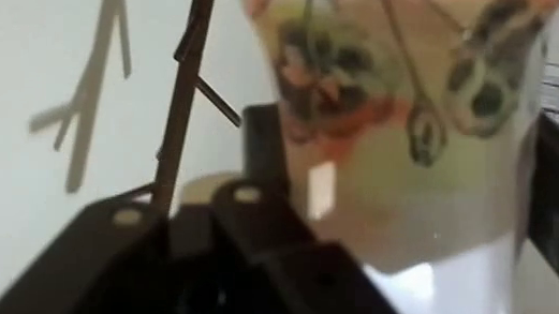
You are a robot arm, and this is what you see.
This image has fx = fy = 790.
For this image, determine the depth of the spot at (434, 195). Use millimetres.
From where the picture was taken, the spot at (434, 195) is about 130mm away.
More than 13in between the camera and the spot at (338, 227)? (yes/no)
No.
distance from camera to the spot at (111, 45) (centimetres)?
The range from the camera to the spot at (111, 45) is 157.8cm.
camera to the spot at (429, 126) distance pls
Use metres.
Along the camera's viewing axis, the spot at (429, 126) is 0.126m out.
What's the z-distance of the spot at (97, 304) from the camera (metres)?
The spot at (97, 304) is at a depth of 0.102m.
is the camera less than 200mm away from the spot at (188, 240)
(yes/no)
Yes.
